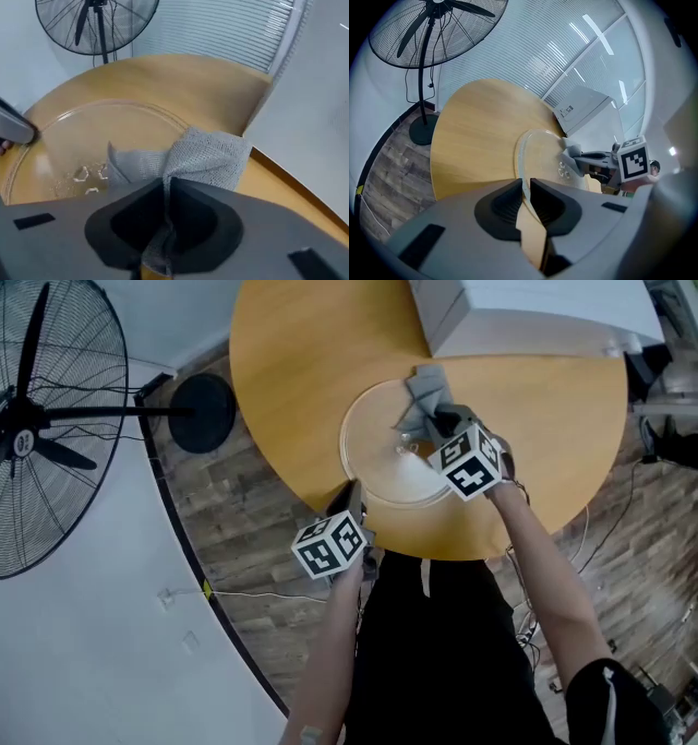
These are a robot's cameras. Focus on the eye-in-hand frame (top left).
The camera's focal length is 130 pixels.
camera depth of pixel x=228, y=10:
15.8 in
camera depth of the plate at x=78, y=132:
5.9 in
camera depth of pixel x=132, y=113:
7.3 in
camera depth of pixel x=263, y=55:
18.4 in
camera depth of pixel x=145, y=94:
9.1 in
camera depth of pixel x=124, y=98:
8.5 in
